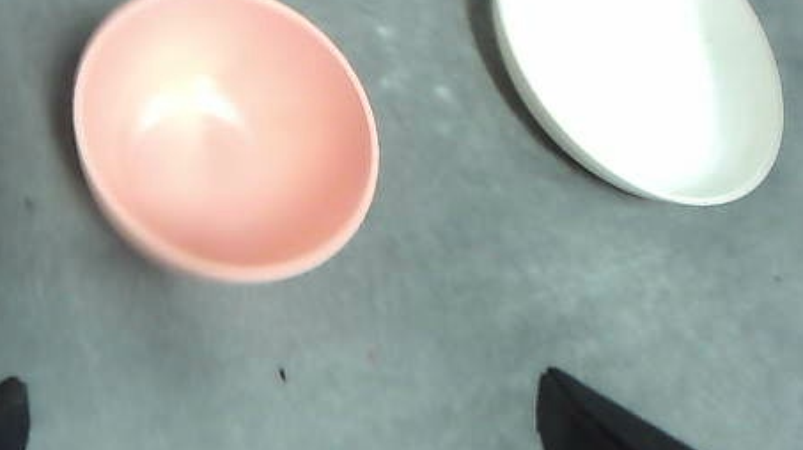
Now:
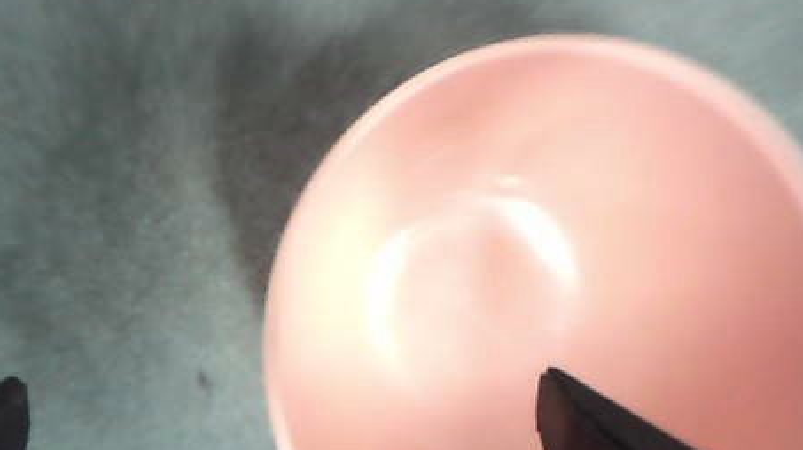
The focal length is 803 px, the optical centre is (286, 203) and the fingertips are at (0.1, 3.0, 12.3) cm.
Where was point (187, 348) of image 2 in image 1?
[17, 184]
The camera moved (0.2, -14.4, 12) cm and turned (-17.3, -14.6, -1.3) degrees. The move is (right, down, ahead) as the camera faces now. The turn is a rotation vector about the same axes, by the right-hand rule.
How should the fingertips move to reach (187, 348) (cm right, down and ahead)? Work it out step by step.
In image 1: (17, 184)
Lens distortion: small
With the camera's turn undone = (17, 184) rotated by (17.3, 14.6, 1.3) degrees = (227, -66)
Disparity in y = -66 − 348 = -414 px
Pixels from centre = -66 − 203 = -269 px
Depth = (focal length × move down − pixels from centre × move ahead) / disparity = (803 × (-14.4) − (-269) × 12) / (-414) = (-11563.2 − (-3228)) / (-414) = -8335.2 / (-414) = 20.1 cm
Right of the camera = (x − centre x) × depth / focal length = (187 − 286) × 20.1 / 803 = -2.5 cm
Down from the camera = (y − centre y) × depth / focal length = (348 − 203) × 20.1 / 803 = 3.6 cm
Offset = (right, down, depth) − fingertips = (-2.5, 3.6, 20.1) − (0.1, 3.0, 12.3) = (-2.6, 0.6, 7.8) cm
Would closing now pinch that exact spot? no
